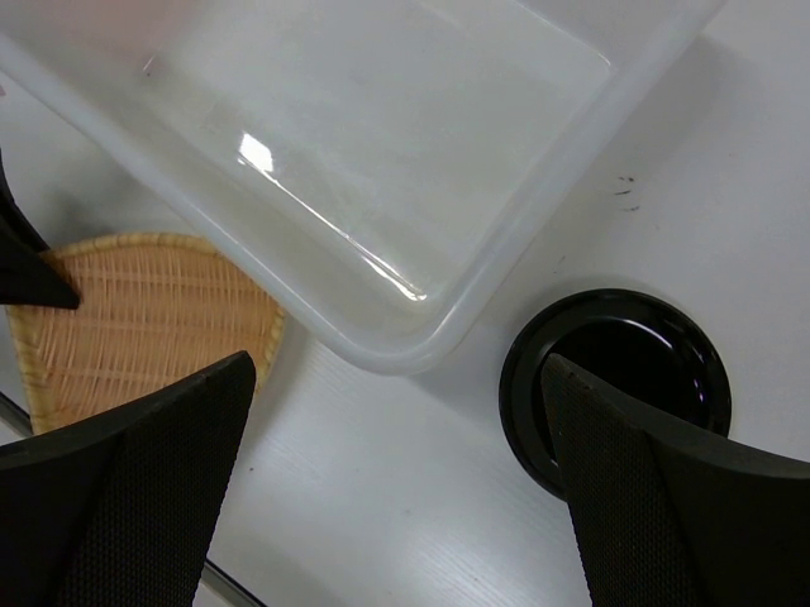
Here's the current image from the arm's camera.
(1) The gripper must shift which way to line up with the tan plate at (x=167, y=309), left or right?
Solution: left
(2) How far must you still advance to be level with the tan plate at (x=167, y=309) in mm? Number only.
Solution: 158
